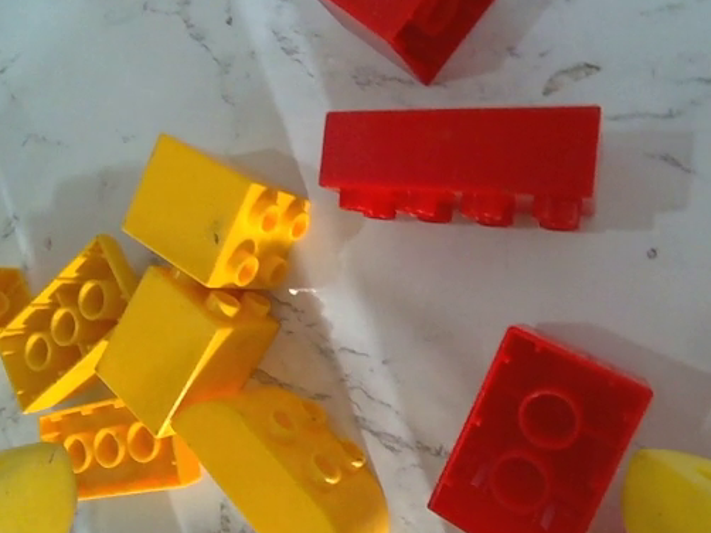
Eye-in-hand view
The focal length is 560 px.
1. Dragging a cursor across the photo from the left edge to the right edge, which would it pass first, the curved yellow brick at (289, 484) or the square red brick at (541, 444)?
The curved yellow brick
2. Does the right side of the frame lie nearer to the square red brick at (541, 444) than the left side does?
Yes
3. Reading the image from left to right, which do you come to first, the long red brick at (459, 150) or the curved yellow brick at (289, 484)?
The curved yellow brick
